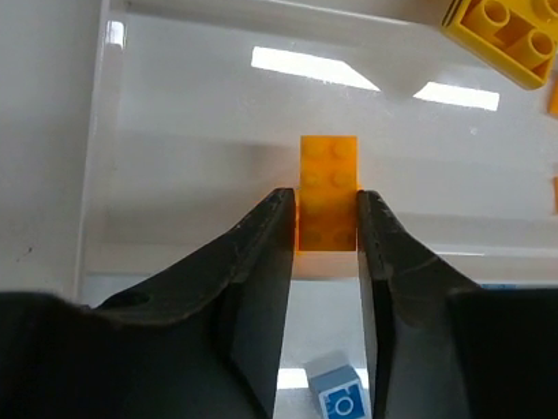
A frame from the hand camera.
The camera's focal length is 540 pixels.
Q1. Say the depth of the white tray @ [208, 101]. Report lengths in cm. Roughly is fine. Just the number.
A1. 18

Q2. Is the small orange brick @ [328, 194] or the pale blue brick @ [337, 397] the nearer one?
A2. small orange brick

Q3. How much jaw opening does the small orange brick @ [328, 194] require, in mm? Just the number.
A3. 16

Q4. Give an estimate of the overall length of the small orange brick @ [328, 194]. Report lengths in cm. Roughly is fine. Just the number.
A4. 3

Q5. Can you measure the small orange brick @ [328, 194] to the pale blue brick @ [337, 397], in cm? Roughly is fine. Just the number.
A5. 8

